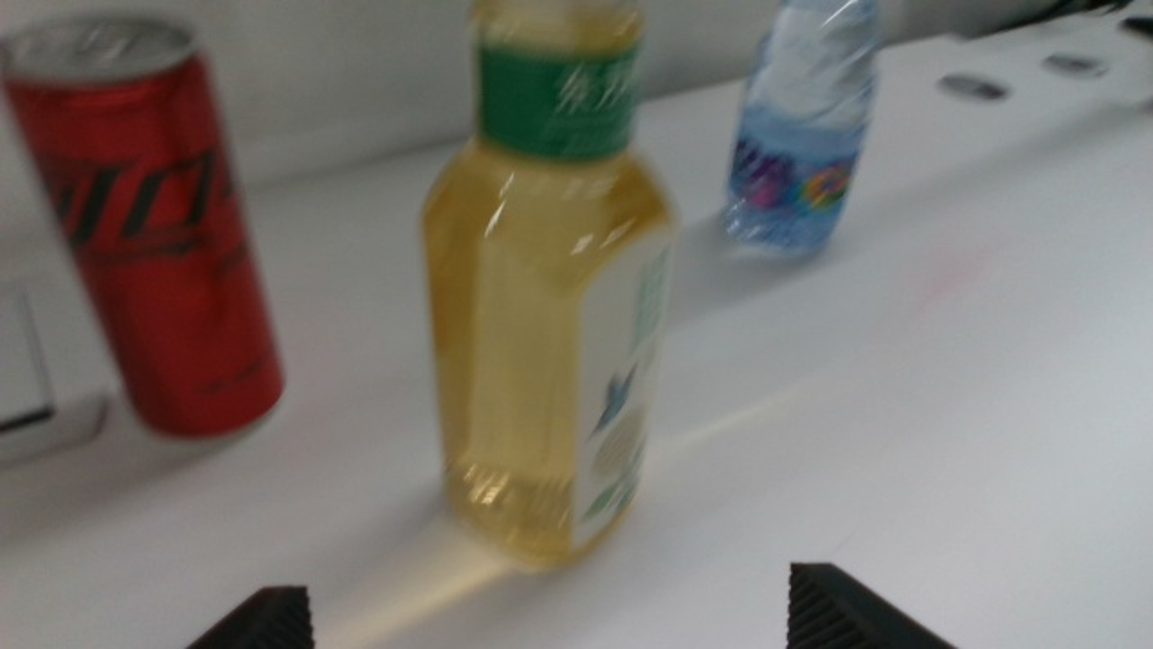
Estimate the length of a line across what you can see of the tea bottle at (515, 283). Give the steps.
True size ≈ 6.2 cm
Endpoints: (427, 283), (667, 283)
Size in the image = 667 - 427 = 240 px
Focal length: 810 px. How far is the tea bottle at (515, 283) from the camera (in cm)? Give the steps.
Distance = focal length × true size / size in the image = 810 × 6.2 / 240 = 20.9 cm
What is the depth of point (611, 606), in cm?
25.8
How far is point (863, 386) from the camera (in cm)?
33.9
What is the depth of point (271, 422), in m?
0.315
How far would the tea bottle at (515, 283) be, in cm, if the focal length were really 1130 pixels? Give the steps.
Distance = focal length × true size / size in the image = 1130 × 6.2 / 240 = 29.2 cm
